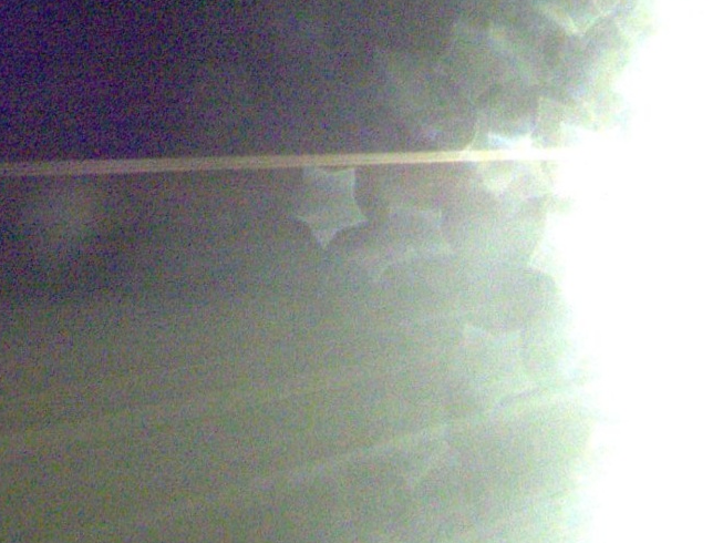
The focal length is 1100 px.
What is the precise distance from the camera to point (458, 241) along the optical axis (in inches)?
501

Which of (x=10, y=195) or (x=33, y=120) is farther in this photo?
(x=33, y=120)

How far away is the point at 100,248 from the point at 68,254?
1.84 feet

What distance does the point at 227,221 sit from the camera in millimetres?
15188

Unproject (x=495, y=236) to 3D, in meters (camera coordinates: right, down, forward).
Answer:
(1.50, -0.41, 13.08)

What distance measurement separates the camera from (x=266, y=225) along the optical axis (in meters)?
14.2

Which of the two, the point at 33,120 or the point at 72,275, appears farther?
the point at 33,120

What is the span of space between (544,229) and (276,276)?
5.19m

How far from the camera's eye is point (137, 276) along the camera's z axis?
31.1ft

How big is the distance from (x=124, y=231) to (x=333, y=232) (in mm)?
2582

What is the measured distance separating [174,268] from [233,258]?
90 centimetres

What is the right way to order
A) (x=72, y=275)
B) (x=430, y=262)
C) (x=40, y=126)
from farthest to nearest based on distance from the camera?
(x=40, y=126), (x=430, y=262), (x=72, y=275)

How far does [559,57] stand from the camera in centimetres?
4902

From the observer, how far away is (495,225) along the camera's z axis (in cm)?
1416

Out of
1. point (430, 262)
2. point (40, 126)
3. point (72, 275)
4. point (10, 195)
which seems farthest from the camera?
point (40, 126)

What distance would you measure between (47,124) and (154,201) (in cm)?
1188

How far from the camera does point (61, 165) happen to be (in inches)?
911

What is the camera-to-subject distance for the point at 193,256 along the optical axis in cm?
1083

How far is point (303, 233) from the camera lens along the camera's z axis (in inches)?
515

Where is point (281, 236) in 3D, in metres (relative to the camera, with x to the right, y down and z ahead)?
(-0.94, -0.39, 12.81)

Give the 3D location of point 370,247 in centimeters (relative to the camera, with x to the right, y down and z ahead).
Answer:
(7, -24, 1180)

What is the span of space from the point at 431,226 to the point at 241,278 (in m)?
4.96

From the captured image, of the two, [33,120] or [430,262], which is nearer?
[430,262]
